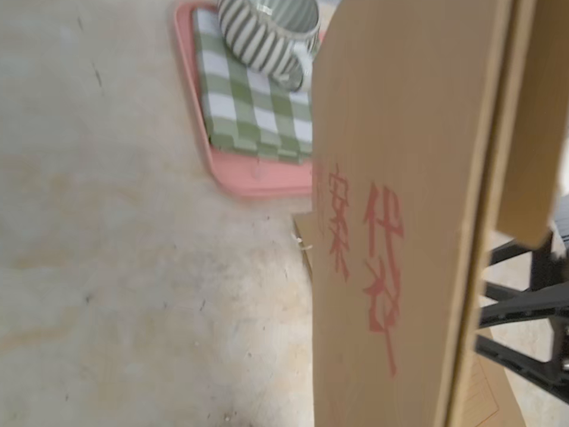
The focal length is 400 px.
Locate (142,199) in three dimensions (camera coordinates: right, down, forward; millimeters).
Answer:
(-116, -9, 384)

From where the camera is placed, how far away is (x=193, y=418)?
0.328m

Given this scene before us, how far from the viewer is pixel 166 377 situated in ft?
1.096

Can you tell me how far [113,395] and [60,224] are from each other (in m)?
0.127

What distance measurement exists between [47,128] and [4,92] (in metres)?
0.037

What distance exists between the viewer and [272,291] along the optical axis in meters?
0.395

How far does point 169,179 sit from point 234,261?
89 millimetres

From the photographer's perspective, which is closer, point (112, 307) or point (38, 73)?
point (112, 307)

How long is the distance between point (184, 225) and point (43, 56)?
0.564ft

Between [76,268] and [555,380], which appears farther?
[76,268]

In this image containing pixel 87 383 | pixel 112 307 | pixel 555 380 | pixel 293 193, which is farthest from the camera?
pixel 293 193

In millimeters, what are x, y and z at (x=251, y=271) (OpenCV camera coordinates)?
(-27, 54, 396)

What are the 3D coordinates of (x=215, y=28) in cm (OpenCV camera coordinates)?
(-6.6, -18.3, 47.4)

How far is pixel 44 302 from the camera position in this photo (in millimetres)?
328

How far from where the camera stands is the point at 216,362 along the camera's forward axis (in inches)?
13.82

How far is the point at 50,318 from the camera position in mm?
325

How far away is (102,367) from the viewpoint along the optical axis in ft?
1.059

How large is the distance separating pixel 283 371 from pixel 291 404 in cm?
2.8

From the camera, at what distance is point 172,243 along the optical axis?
0.378 meters

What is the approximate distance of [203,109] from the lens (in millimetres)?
433

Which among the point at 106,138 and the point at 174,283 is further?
the point at 106,138

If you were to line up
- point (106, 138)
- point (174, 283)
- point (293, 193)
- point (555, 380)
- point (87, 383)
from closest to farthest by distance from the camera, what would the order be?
point (555, 380) < point (87, 383) < point (174, 283) < point (106, 138) < point (293, 193)

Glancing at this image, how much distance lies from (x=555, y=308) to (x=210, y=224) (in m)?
0.301
